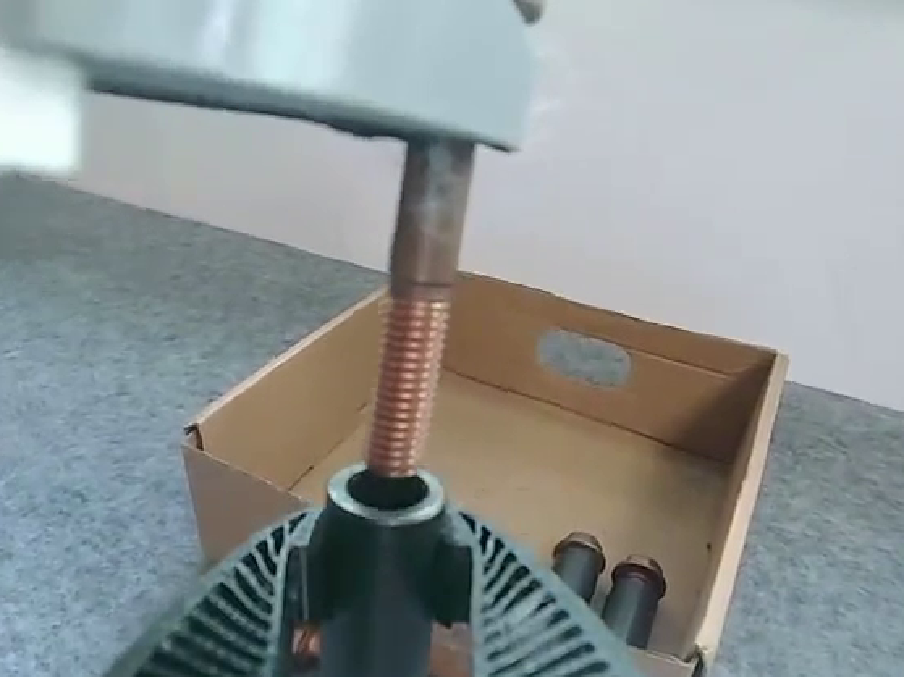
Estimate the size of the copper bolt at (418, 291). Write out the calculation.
True size: about 5.0 cm
Endpoints: (390, 477), (442, 141)
Apparent size = sqrt((442 - 390)^2 + (477 - 141)^2) = 340 px
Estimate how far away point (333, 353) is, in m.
0.322
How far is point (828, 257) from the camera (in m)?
0.387
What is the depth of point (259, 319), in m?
0.452
